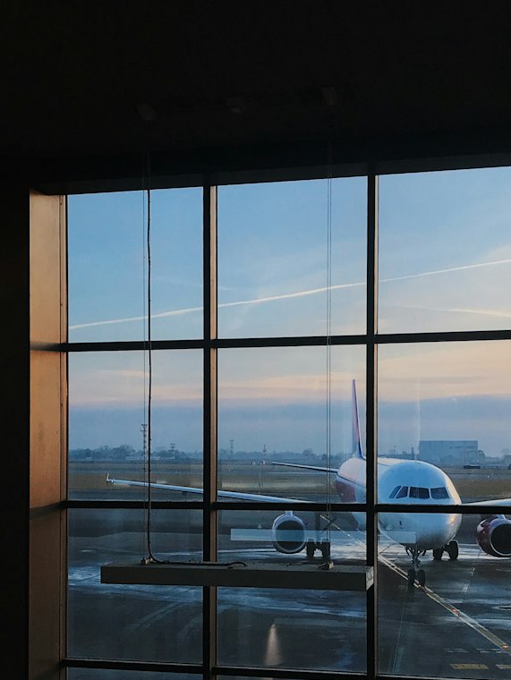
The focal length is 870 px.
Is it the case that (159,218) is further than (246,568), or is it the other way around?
(159,218)

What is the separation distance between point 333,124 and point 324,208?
0.66 metres

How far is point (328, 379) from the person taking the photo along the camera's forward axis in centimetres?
523

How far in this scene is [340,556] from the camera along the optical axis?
5.08m

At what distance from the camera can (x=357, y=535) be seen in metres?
5.03

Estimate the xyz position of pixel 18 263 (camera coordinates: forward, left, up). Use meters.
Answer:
(5.40, 1.45, 0.46)

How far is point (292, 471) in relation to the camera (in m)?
5.22

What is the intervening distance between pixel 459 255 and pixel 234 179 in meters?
1.43

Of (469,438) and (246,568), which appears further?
(469,438)

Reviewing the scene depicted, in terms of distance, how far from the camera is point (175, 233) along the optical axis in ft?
18.4

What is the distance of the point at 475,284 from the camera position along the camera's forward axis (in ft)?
16.8

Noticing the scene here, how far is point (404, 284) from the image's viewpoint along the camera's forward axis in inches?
204

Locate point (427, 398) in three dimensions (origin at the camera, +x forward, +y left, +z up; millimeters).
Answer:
(5106, -1006, -345)

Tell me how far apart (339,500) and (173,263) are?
5.98 feet

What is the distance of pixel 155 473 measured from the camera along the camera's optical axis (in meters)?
5.47

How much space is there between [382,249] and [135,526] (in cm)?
228

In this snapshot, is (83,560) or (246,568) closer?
(246,568)

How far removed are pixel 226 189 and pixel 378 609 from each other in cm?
271

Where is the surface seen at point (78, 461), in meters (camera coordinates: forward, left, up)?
(5.61, 1.15, -0.79)

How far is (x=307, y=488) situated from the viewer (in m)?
5.17

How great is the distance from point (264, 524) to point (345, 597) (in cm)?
65
